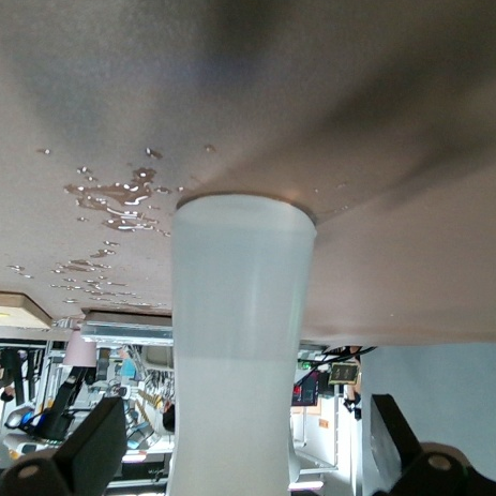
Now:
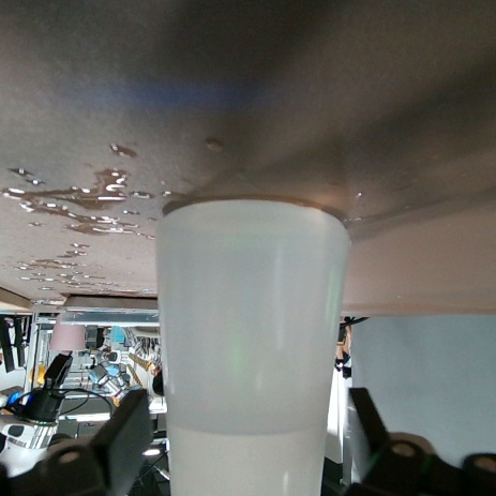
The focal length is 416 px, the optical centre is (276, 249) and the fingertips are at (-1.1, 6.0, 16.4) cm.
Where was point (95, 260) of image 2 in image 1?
[120, 261]
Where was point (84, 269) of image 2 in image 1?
[109, 273]
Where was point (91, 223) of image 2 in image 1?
[123, 218]
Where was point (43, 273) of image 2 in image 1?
[73, 279]
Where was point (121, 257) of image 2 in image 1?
[142, 257]
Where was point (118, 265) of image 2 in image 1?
[138, 267]
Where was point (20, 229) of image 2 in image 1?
[68, 225]
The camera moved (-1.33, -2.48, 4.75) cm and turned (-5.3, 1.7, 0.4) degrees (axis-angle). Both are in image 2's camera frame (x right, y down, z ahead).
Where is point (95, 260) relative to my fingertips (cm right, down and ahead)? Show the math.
In image 1: (120, 261)
Lens distortion: small
Without the rotation = (120, 261) rotated by (5.3, -1.7, -0.4) degrees = (105, 224)
Parallax in y = 224 − 260 = -36 px
Pixels from centre = 224 − 249 = -25 px
Depth = (focal length × move down − pixels from centre × move ahead) ÷ parallax = (416 × (-2.48) − (-25) × 4.75) ÷ (-36) = (-1031.68 − (-118.75)) ÷ (-36) = -912.93 ÷ (-36) = 25.4 cm
Right of the camera = (x − centre x) × depth ÷ focal length = (95 − 276) × 25.4 ÷ 416 = -11.1 cm
Down from the camera = (y − centre y) × depth ÷ focal length = (260 − 249) × 25.4 ÷ 416 = 0.7 cm
From the fingertips = (right, down, depth) − fingertips = (-11.1, 0.7, 25.4) − (-1.1, 6.0, 16.4) = (-10.0, -5.3, 9.0) cm
Would closing now pinch that exact spot? no
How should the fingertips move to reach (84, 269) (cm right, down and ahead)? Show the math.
In image 1: (109, 273)
Lens distortion: small
Without the rotation = (109, 273) rotated by (5.3, -1.7, -0.4) degrees = (95, 236)
Parallax in y = 236 − 269 = -33 px
Pixels from centre = 236 − 249 = -13 px
Depth = (focal length × move down − pixels from centre × move ahead) ÷ parallax = (416 × (-2.48) − (-13) × 4.75) ÷ (-33) = (-1031.68 − (-61.75)) ÷ (-33) = -969.93 ÷ (-33) = 29.4 cm
Right of the camera ≈ -13.7 cm
Down from the camera ≈ 1.4 cm
From the fingertips = (right, down, depth) − fingertips = (-13.7, 1.4, 29.4) − (-1.1, 6.0, 16.4) = (-12.6, -4.6, 13.0) cm
Would closing now pinch that exact spot? no
